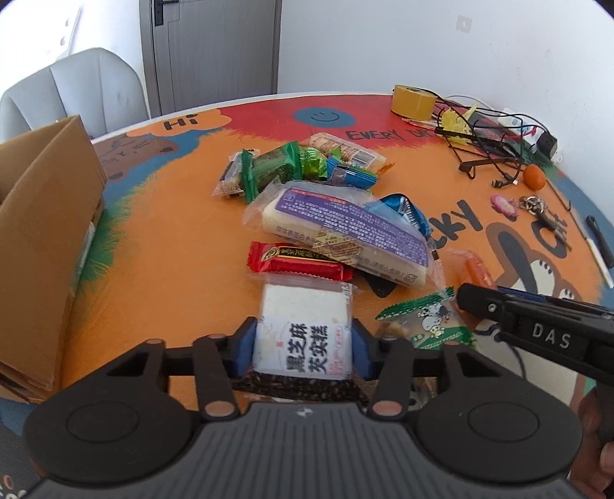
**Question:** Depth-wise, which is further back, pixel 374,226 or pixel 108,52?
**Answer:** pixel 108,52

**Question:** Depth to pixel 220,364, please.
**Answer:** 0.081 m

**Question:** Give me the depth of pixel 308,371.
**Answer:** 0.121 m

